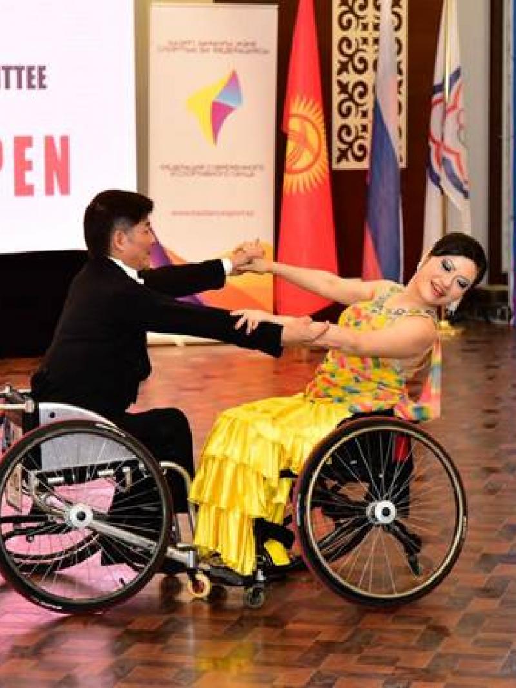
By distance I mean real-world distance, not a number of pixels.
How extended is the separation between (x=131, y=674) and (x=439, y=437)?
4.91 m

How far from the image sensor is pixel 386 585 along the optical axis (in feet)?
24.7

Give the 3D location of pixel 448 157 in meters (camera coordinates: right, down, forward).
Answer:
(1.15, -1.12, 17.23)

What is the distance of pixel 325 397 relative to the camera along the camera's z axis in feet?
24.7

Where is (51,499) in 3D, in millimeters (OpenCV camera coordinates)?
(-507, 381, 7027)

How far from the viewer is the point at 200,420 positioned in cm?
1192

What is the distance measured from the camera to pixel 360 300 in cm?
783

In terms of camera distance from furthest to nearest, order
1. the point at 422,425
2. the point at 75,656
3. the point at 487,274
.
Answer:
the point at 487,274 > the point at 422,425 > the point at 75,656

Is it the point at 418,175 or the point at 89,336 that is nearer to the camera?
the point at 89,336

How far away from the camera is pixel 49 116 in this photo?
15.5m

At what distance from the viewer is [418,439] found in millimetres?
7093

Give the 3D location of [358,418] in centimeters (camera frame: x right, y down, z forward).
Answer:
(25, 19, 724)

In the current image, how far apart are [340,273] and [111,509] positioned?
34.1 feet

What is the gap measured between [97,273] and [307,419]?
0.66 metres

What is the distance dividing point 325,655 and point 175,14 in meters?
9.80

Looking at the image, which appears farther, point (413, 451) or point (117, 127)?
point (117, 127)

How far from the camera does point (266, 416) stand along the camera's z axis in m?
7.35

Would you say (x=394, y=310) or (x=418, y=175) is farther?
(x=418, y=175)

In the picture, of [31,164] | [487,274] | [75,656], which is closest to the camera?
[75,656]

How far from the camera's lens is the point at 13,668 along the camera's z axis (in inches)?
256

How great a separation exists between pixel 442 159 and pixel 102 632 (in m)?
10.6

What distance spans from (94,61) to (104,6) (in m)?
0.30

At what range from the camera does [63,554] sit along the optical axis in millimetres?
7666
